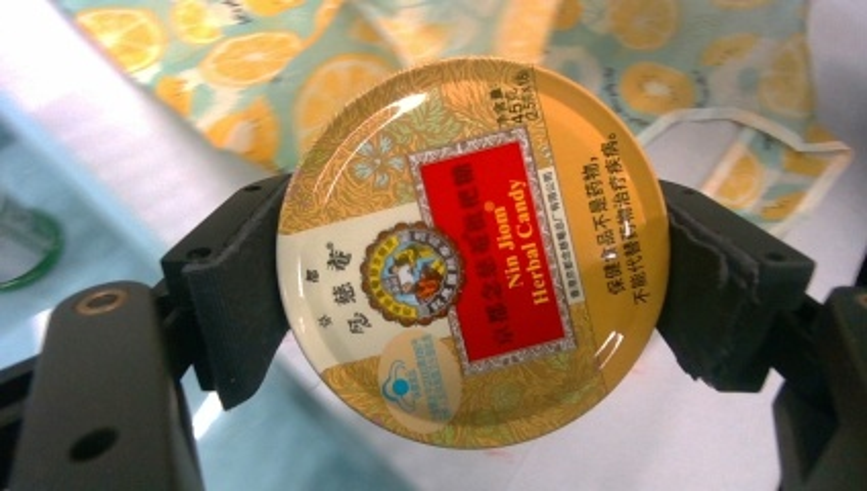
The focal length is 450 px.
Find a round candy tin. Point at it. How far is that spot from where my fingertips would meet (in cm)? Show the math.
Where the fingertips would meet: pixel (453, 226), depth ≈ 10.8 cm
Round candy tin: pixel (473, 236), depth ≈ 7.3 cm
Ahead = object depth − fingertip depth = 7.3 − 10.8 = -3.5 cm
Right of the fingertips ≈ 0.2 cm
Down from the fingertips ≈ 0.3 cm
Straight-line distance = √(ahead² + right² + down²) = √((-3.5)² + 0.2² + 0.3²) = 3.5 cm
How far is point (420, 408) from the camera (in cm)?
7.5
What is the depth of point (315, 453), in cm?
18.5
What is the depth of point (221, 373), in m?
0.068
